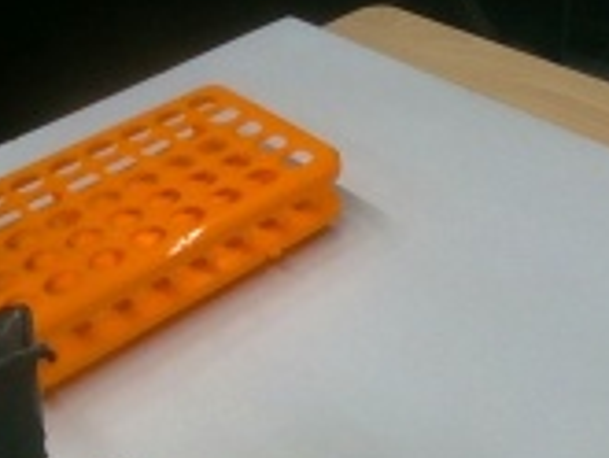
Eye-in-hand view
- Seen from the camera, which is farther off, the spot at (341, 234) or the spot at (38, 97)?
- the spot at (38, 97)
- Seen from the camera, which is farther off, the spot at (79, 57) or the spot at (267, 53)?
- the spot at (79, 57)
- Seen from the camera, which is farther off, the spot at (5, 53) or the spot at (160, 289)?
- the spot at (5, 53)
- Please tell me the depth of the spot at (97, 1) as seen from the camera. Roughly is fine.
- 48 inches
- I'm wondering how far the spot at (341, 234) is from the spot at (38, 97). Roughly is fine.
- 34 inches
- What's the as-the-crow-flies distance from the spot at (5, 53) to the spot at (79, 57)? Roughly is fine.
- 5 inches
